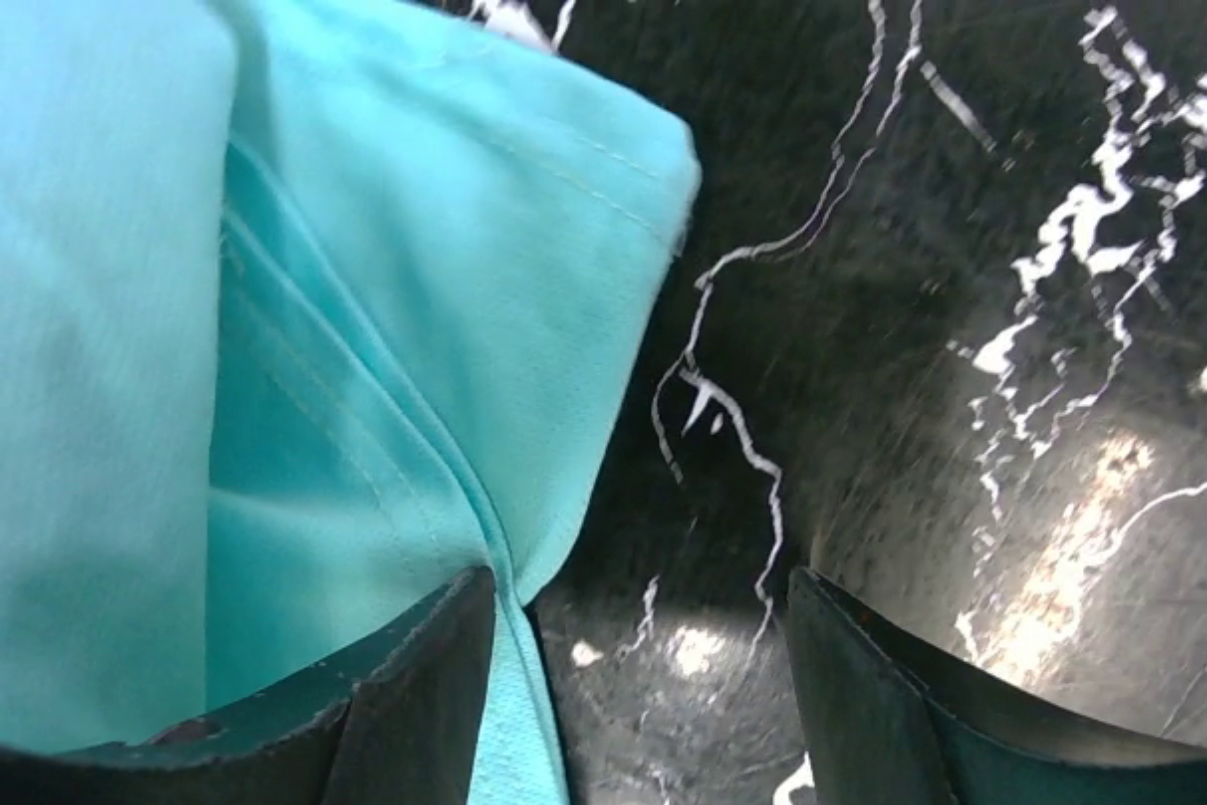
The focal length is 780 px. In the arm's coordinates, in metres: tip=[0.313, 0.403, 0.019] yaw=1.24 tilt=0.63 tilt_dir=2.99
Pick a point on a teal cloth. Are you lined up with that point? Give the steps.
Teal cloth: at (333, 254)
Where the gripper would land, going straight down: (640, 576)
Offset right in the picture ≈ -0.054 m
Offset up in the picture ≈ 0.062 m
Picture right, in the arm's axes = (cos(yaw), sin(yaw)) = (cos(1.24), sin(1.24)) = (0.325, 0.946)
Picture up, in the arm's axes = (-sin(yaw), cos(yaw)) = (-0.946, 0.325)
Move = offset right × picture right + offset up × picture up = -0.054 × (0.325, 0.946) + 0.062 × (-0.946, 0.325) = (-0.076, -0.031) m
Target = tip + move = (0.313, 0.403) + (-0.076, -0.031) = (0.237, 0.372) m
Distance to move = √((-0.076)² + (-0.031)²) = 0.082 m
Lined up (within 0.02 m)? 0.082 ≥ 0.02, so no
